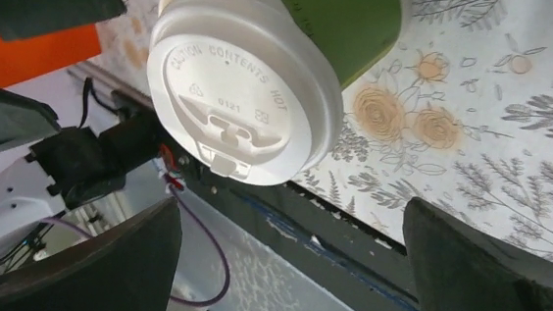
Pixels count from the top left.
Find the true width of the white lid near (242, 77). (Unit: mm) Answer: approx. 83 millimeters
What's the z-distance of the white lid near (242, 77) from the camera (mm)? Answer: approx. 157 millimeters
